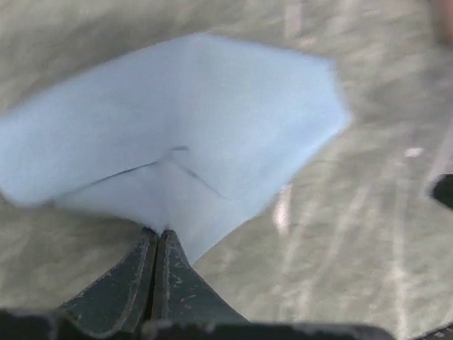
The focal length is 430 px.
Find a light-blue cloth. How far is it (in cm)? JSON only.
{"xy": [166, 140], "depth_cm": 16.6}
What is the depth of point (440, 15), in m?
0.210
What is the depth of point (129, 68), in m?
0.154
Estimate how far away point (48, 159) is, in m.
0.151
